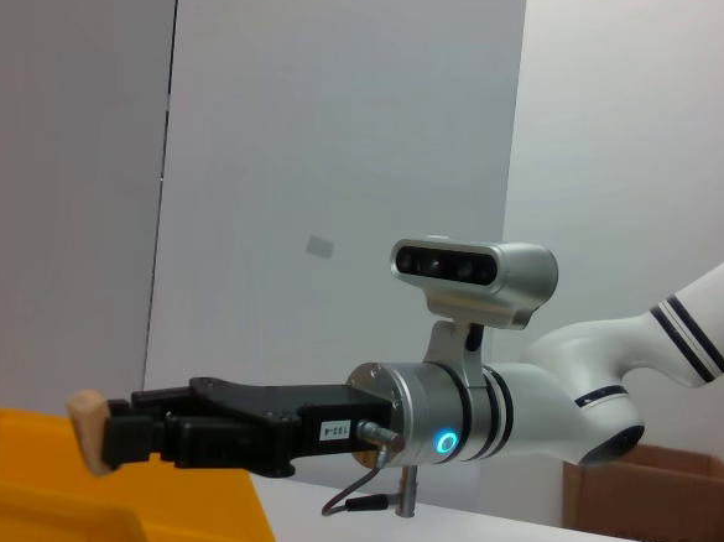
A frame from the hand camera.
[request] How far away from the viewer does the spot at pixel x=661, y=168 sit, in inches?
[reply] 89.4 in
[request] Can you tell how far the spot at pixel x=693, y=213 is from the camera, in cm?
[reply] 226.6 cm
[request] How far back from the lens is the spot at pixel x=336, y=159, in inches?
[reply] 33.7 in
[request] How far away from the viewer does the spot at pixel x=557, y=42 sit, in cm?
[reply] 229.8 cm
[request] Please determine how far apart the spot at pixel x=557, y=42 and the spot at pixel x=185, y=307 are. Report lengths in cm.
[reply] 177.9 cm
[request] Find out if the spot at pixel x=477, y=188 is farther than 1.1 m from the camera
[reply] nope
